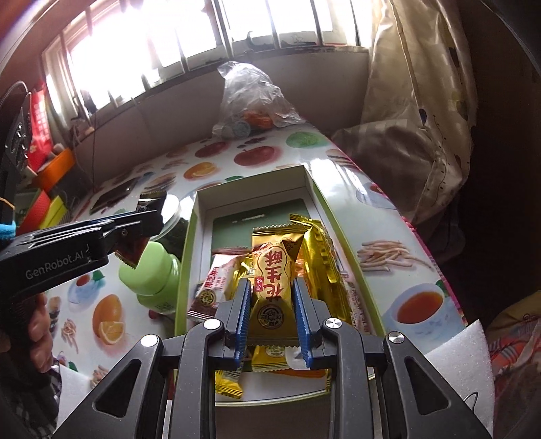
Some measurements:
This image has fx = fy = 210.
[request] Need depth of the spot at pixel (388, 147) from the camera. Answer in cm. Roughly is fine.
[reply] 46
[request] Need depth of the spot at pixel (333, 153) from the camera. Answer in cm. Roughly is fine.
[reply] 34
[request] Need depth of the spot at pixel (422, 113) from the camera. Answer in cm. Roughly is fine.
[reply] 35
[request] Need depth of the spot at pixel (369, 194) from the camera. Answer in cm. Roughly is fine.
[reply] 24
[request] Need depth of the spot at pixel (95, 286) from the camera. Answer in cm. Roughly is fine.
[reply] 23
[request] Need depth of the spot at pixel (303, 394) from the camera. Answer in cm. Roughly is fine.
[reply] 11
